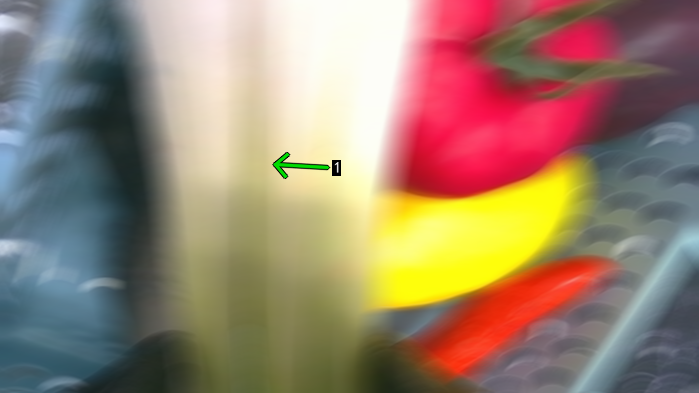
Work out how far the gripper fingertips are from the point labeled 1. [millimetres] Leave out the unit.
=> 62
